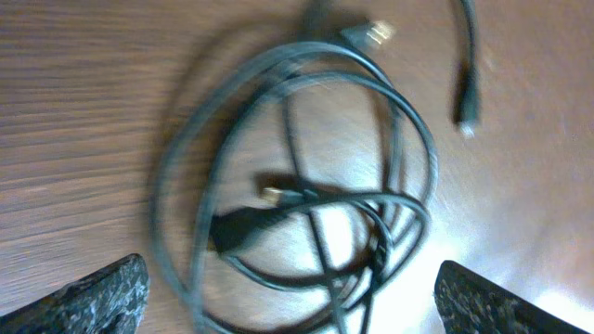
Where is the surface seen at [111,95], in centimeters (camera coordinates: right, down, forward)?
(-7.8, -3.1, 12.6)

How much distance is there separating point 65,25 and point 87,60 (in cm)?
1.4

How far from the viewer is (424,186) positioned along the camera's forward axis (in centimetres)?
22.2

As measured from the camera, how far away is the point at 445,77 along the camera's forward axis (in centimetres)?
20.3

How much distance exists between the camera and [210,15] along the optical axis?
134 mm

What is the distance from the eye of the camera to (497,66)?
0.222 metres

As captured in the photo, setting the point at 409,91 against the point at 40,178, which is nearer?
the point at 40,178

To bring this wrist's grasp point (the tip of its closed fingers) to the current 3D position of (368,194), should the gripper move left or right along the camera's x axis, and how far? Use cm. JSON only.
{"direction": "right", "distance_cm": 4.6}

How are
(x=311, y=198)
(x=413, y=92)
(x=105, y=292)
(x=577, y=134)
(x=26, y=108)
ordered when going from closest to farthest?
(x=105, y=292) → (x=26, y=108) → (x=311, y=198) → (x=413, y=92) → (x=577, y=134)

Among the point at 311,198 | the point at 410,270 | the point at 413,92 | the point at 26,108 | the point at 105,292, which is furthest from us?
the point at 410,270

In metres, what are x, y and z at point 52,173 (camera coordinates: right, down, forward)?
(-0.102, 0.002, 0.124)

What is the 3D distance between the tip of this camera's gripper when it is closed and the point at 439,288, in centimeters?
4.7

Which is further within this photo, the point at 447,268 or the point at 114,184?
the point at 114,184

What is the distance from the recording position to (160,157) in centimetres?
14.1

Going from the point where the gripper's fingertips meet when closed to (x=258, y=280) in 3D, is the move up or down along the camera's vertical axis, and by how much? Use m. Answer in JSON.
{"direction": "down", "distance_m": 0.033}

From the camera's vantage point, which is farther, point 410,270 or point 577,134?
point 577,134

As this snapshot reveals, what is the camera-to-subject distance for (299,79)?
155 millimetres

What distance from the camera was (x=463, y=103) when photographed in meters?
0.214

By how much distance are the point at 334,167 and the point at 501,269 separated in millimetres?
241

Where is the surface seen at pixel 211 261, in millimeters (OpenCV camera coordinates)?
(-47, 51, 165)

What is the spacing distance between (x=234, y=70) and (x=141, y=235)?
92 millimetres

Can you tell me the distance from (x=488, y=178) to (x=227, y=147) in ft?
0.731

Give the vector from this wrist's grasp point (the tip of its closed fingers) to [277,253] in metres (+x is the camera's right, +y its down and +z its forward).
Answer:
(-0.011, 0.018, 0.087)

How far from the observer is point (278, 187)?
0.171 metres

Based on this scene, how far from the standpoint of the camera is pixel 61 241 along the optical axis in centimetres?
13.2

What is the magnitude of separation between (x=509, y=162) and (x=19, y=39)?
0.326 m

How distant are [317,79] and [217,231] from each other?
0.316 feet
